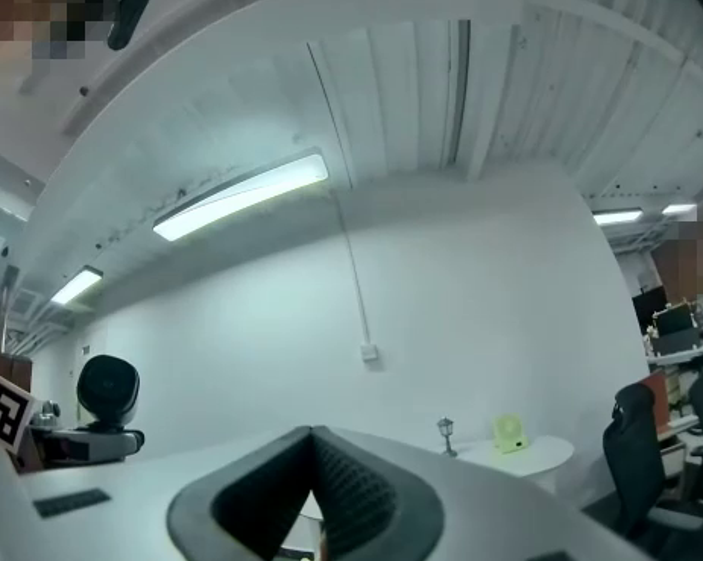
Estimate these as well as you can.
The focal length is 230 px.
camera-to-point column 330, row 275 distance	1.6 metres
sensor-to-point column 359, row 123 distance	1.4 metres
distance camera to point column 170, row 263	2.0 metres
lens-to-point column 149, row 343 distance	1.6 metres
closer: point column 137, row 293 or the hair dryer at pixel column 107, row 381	the hair dryer at pixel column 107, row 381
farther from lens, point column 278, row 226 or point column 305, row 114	point column 278, row 226
